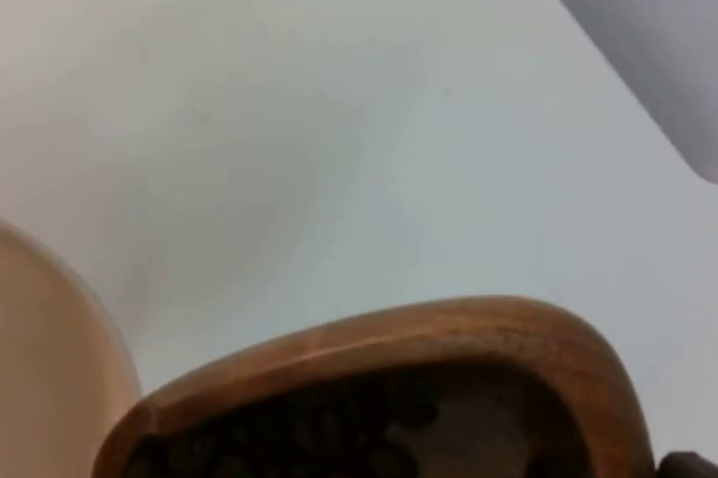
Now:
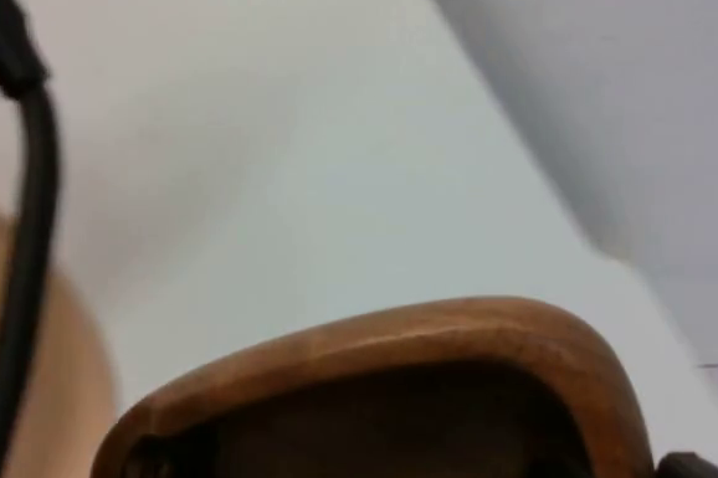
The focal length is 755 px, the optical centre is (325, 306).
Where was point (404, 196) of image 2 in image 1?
[463, 148]
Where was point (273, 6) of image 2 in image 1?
out of view
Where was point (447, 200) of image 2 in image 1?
[513, 146]
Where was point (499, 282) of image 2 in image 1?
[580, 228]
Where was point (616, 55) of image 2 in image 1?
out of view
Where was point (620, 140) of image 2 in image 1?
[705, 55]
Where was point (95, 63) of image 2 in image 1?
[120, 54]
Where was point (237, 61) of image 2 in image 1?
[268, 30]
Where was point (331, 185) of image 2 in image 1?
[380, 147]
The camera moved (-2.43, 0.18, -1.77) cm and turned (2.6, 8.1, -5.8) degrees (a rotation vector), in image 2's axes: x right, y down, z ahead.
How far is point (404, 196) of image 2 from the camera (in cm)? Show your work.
Same point in image 1: (463, 148)
Lens distortion: small
Without the rotation = (463, 148) rotated by (-2.6, -8.1, 5.8) degrees = (367, 195)
Disparity in x = 367 - 404 = -37 px
Pixels from centre = 367 - 325 = 42 px
Depth = (focal length * move right - pixels from centre * move ahead) / disparity = (755 * (-2.43) - 42 * (-1.77)) / (-37) = (-1834.65 - (-74.34)) / (-37) = -1760.31 / (-37) = 47.6 cm
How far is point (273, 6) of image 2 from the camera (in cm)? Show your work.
Same point in image 1: out of view, so can't triangulate
Depth by eye: about 42.6 cm
